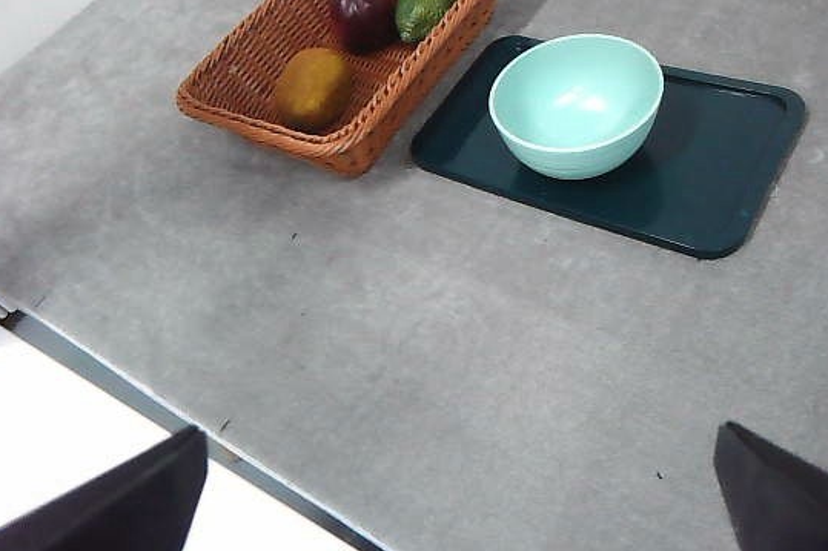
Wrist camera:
(1) Which horizontal direction must the bowl at (576, 102) itself travel to be centred in the picture?
Solution: left
(2) In the photo, do the fingertips sit to the right or to the left of the tray at (688, 197)?
Solution: left
(3) is the bowl at (576, 102) down or up from the tray at (688, 197) in the photo? one word answer
Solution: up
